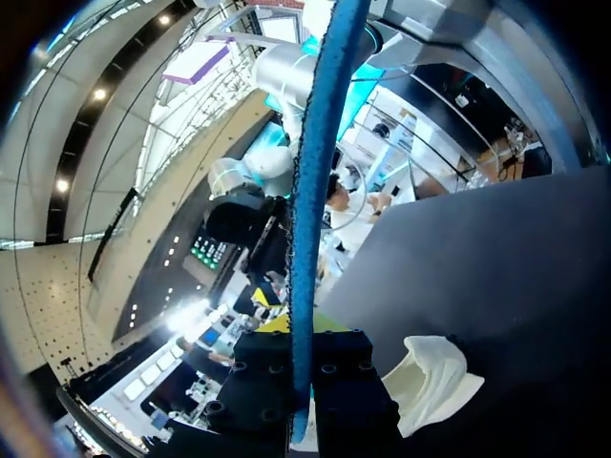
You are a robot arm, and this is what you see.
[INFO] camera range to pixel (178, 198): 5.14 m
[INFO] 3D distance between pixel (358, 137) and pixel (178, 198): 5.22 m
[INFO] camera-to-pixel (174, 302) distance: 5.86 m
